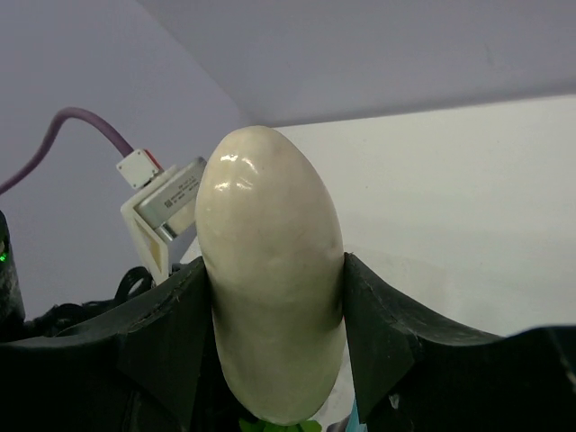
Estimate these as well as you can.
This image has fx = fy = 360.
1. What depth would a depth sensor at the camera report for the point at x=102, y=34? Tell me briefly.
Relative to the camera, the point at x=102, y=34 sits at a depth of 23.8 inches.
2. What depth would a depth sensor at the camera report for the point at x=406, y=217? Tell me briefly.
Relative to the camera, the point at x=406, y=217 sits at a depth of 16.2 inches.
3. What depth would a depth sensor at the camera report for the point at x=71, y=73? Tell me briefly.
Relative to the camera, the point at x=71, y=73 sits at a depth of 23.0 inches.
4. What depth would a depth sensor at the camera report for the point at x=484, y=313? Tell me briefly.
Relative to the camera, the point at x=484, y=313 sits at a depth of 11.8 inches.
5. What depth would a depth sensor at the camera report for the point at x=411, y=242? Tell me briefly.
Relative to the camera, the point at x=411, y=242 sits at a depth of 15.2 inches.
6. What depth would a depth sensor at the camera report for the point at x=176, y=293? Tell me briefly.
Relative to the camera, the point at x=176, y=293 sits at a depth of 4.0 inches.
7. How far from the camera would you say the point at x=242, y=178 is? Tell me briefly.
In this image, the depth of the point at x=242, y=178 is roughly 4.4 inches.
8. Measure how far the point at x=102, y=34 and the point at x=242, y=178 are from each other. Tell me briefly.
The point at x=102, y=34 and the point at x=242, y=178 sit about 25.8 inches from each other.
